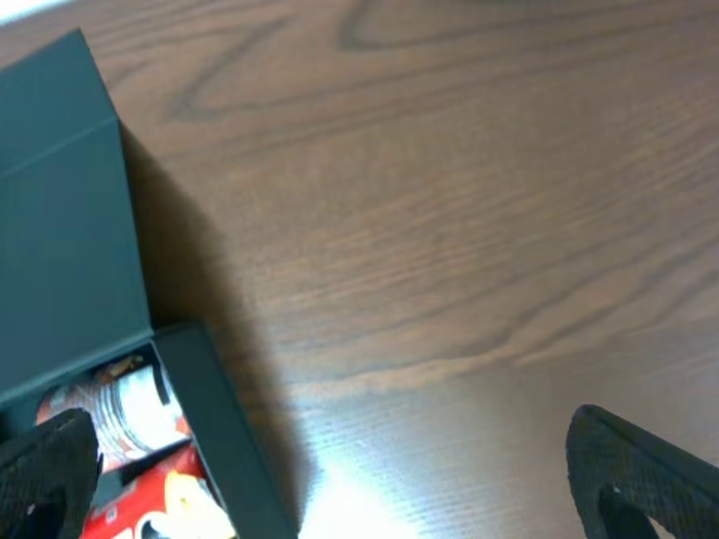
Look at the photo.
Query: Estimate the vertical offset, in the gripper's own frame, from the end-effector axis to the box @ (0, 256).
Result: 66 millimetres down.
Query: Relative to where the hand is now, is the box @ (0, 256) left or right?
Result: Left!
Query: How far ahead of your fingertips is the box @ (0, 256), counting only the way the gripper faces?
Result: Approx. 244 millimetres.
